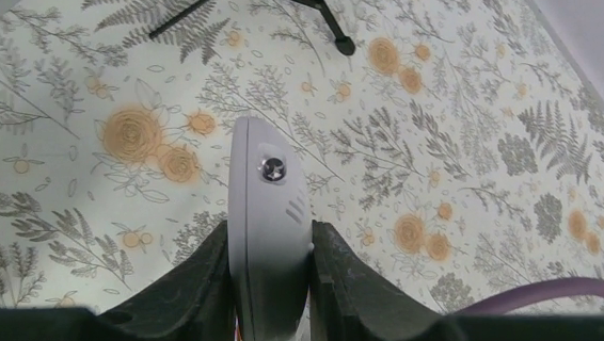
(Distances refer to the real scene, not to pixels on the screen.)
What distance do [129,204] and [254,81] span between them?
14.8 cm

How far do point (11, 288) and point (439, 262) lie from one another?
0.382 metres

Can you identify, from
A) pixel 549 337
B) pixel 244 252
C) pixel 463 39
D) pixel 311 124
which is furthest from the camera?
pixel 463 39

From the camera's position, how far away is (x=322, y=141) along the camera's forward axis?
0.425 meters

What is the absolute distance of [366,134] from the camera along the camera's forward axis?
1.480ft

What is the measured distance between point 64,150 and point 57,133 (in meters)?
0.013

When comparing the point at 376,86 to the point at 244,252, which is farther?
the point at 376,86

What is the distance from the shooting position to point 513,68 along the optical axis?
22.76 inches

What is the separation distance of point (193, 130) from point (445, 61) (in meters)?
0.304

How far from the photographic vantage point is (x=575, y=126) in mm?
630

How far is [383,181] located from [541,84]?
0.986 ft

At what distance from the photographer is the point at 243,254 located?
0.346ft

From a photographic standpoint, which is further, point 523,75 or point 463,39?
point 523,75

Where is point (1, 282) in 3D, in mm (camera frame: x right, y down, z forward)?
(-197, 74, 290)

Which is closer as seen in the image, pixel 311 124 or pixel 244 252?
pixel 244 252

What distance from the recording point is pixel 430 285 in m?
0.469

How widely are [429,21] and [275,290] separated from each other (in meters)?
0.471

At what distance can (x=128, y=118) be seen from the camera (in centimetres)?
34.2

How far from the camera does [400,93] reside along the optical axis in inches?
18.88

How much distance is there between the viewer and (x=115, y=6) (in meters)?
0.347

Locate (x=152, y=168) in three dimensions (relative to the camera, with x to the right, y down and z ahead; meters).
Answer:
(-0.115, -0.001, 0.346)

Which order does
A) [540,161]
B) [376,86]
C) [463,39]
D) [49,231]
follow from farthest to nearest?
[540,161] > [463,39] > [376,86] > [49,231]

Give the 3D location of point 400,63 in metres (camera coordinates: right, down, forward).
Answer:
(0.103, -0.112, 0.484)
